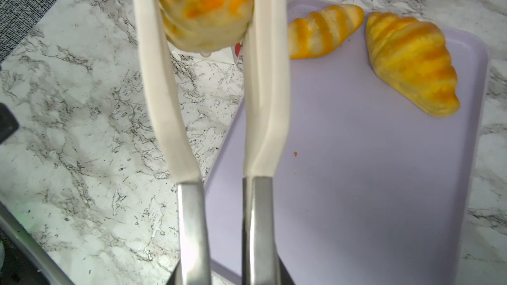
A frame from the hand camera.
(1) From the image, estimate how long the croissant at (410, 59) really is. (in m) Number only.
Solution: 0.12
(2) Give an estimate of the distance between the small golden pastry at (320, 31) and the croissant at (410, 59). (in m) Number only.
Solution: 0.11
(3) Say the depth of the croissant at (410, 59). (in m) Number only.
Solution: 0.24
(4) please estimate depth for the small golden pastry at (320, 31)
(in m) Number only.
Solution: 0.28
